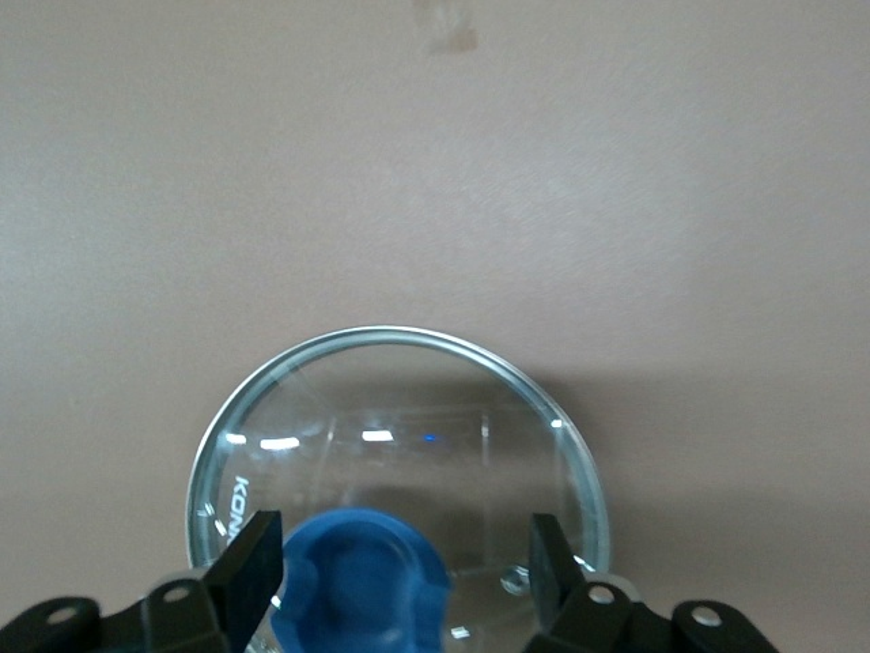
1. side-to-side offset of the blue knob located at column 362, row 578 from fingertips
left: 15 millimetres
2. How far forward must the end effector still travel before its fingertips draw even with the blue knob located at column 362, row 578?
about 6 millimetres
